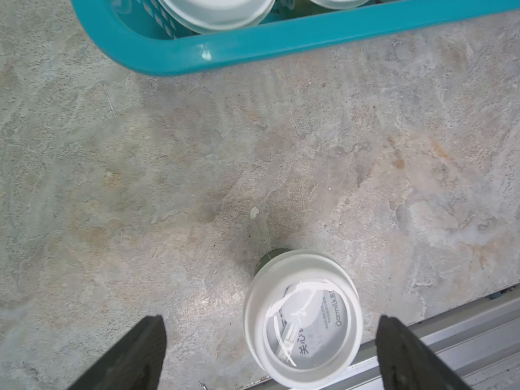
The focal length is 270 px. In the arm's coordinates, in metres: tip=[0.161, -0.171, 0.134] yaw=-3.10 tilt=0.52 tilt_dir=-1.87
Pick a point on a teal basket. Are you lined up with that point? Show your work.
Teal basket: at (357, 30)
Spot straight below the gripper: (244, 242)
Gap right in the picture ≈ 0.044 m
Gap up in the picture ≈ 0.110 m
Picture right, in the arm's axes = (cos(yaw), sin(yaw)) = (cos(-3.10), sin(-3.10)) = (-0.999, -0.042)
Picture up, in the arm's axes = (-sin(yaw), cos(yaw)) = (0.042, -0.999)
Move = gap right · picture right + gap up · picture up = 0.044 · (-0.999, -0.042) + 0.110 · (0.042, -0.999) = (-0.039, -0.112) m
Goal = tip + move = (0.161, -0.171) + (-0.039, -0.112) = (0.122, -0.283) m
Length of the move = √((-0.039)² + (-0.112)²) = 0.119 m
Lined up (within 0.02 m)? 0.119 ≥ 0.02, so no
